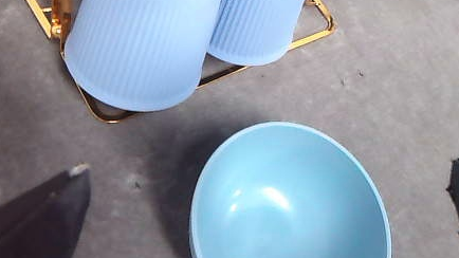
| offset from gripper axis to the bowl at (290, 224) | Right: 1.1 cm, down: 13.8 cm. |
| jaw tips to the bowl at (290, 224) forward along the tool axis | 15.0 cm. |
